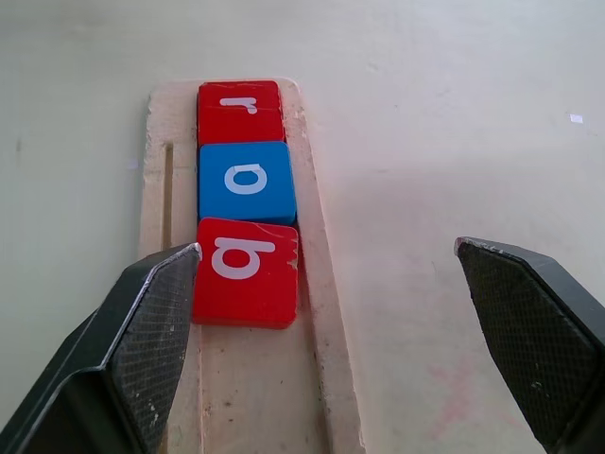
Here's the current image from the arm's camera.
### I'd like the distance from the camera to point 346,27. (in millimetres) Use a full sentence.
Along the camera's viewing axis, point 346,27 is 178 millimetres out.

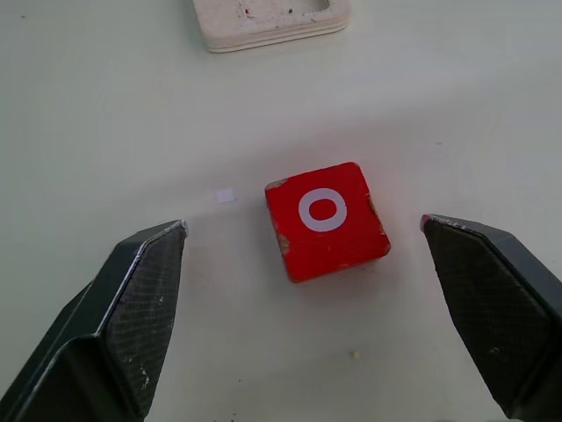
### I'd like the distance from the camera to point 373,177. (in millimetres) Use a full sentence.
Along the camera's viewing axis, point 373,177 is 117 millimetres out.

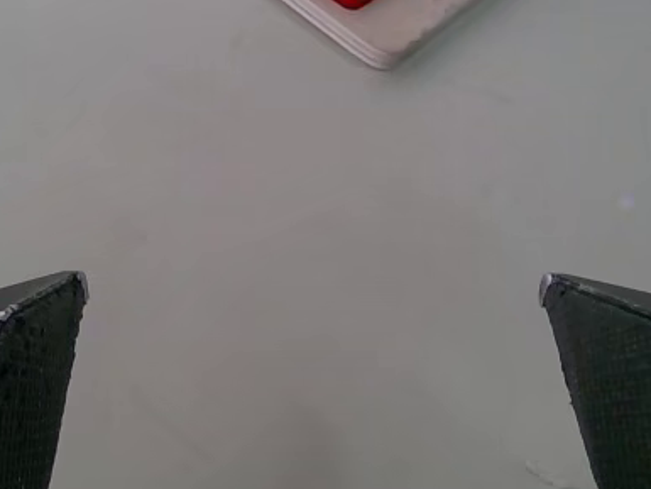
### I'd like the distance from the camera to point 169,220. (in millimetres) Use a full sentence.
Along the camera's viewing axis, point 169,220 is 144 millimetres out.

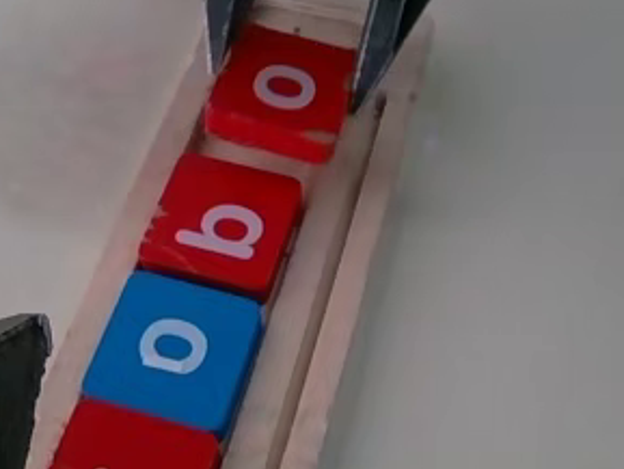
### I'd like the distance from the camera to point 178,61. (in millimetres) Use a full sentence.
Along the camera's viewing axis, point 178,61 is 229 millimetres out.

